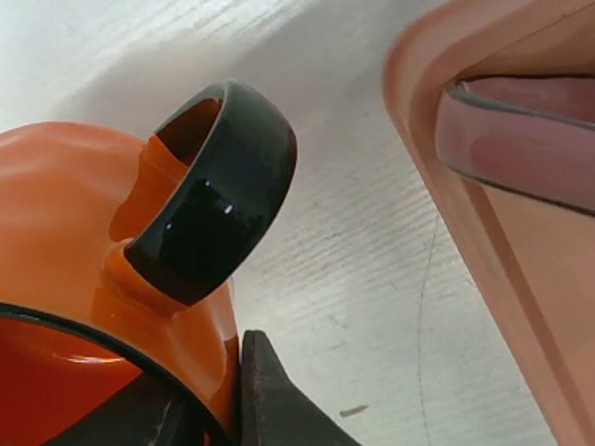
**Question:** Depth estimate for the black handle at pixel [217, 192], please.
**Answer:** 9.0 cm

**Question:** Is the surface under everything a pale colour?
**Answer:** Yes, it's pale

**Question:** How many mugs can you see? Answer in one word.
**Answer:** One

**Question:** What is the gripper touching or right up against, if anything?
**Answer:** The orange mug

